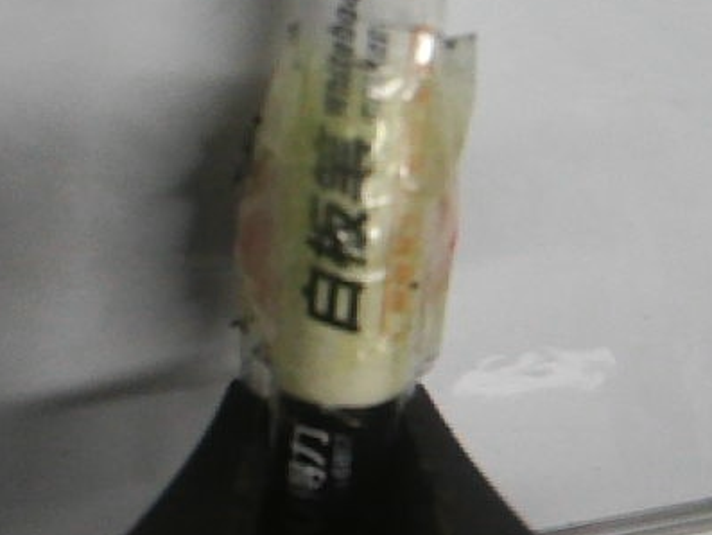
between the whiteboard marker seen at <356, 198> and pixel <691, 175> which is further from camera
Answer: Pixel <691, 175>
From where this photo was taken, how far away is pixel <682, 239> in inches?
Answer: 6.0 in
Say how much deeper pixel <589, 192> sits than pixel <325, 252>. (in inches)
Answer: 1.9 in
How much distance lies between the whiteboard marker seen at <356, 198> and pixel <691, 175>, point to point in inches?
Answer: 3.1 in
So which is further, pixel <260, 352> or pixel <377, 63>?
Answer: Pixel <260, 352>
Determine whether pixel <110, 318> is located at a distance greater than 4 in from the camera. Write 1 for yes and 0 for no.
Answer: 1
